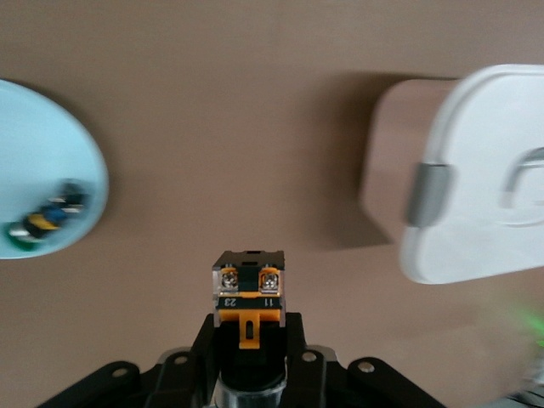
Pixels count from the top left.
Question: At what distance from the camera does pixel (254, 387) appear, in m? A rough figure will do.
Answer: Around 0.14 m.

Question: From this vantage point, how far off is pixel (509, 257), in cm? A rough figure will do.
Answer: 38 cm or so.

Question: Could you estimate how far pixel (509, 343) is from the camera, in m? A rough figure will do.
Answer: The depth is 0.81 m.

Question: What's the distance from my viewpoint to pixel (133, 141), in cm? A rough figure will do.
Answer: Maybe 35 cm.

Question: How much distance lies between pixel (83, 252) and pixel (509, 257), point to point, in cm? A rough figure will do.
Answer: About 50 cm.

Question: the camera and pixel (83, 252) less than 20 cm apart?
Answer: nope

